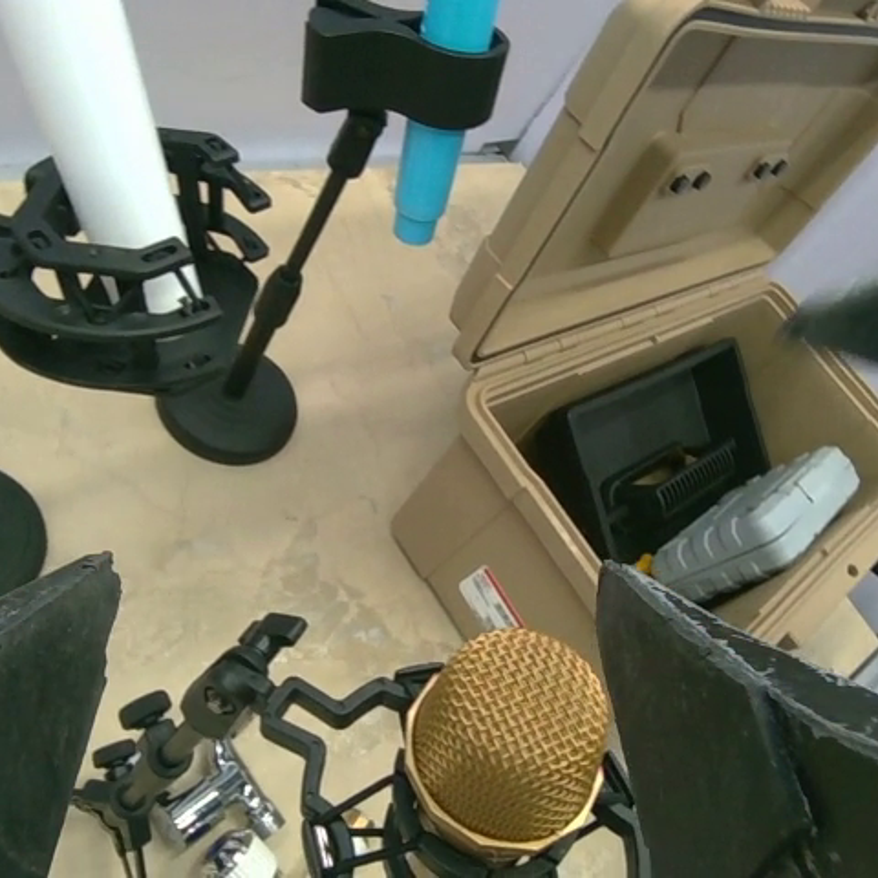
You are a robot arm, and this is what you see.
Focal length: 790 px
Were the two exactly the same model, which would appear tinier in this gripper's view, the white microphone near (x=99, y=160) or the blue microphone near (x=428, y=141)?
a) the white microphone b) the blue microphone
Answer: b
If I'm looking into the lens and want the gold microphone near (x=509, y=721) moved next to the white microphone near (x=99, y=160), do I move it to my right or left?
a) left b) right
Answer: b
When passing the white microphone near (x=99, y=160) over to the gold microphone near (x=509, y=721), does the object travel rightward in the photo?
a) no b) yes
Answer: b
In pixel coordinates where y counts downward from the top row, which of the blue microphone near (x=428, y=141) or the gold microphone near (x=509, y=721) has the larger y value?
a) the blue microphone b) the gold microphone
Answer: b
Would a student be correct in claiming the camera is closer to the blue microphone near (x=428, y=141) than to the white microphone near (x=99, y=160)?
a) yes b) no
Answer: b
